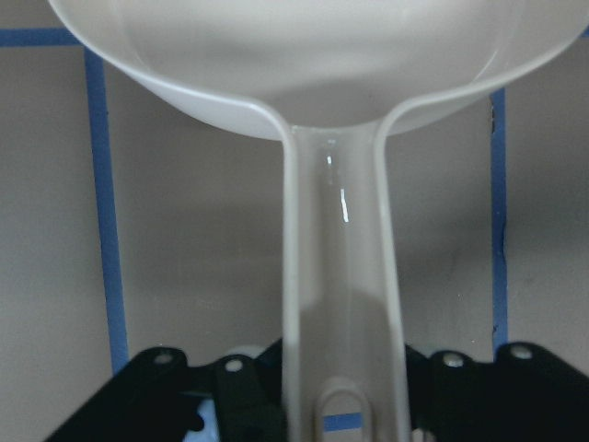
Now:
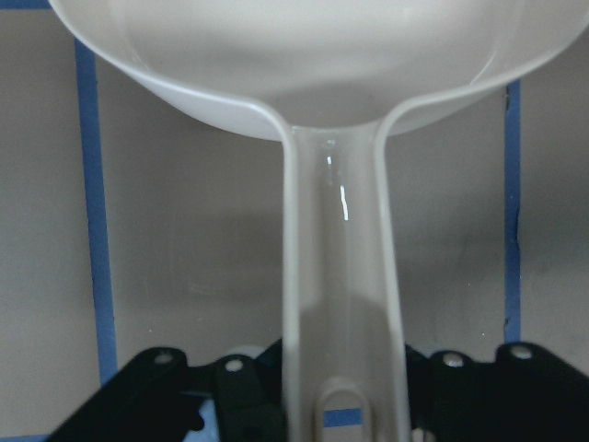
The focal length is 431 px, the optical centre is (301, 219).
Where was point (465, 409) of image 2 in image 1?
on the gripper
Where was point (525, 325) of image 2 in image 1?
[511, 332]
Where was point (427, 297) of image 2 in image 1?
[420, 308]
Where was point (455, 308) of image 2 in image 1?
[446, 318]
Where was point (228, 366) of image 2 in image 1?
on the gripper
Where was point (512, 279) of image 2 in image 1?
[499, 289]
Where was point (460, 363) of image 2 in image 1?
on the gripper
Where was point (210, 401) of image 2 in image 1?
on the gripper
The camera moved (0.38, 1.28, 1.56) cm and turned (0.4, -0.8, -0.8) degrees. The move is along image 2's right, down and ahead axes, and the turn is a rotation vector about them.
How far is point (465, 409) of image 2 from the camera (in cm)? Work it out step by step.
In image 1: it moves with the camera, so can't triangulate
Estimated depth ≈ 9.3 cm
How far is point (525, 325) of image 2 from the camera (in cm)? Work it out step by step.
In image 1: (511, 332)
Lens distortion: small
With the camera's turn undone = (511, 332) rotated by (-0.4, 0.8, 0.8) degrees = (517, 339)
Parallax in y = 339 − 325 = 14 px
Pixels from centre = 339 − 219 = 120 px
Depth = (focal length × move down − pixels from centre × move ahead) ÷ parallax = (431 × 1.28 − 120 × 1.56) ÷ 14 = (551.68 − 187.2) ÷ 14 = 364.48 ÷ 14 = 26.0 cm
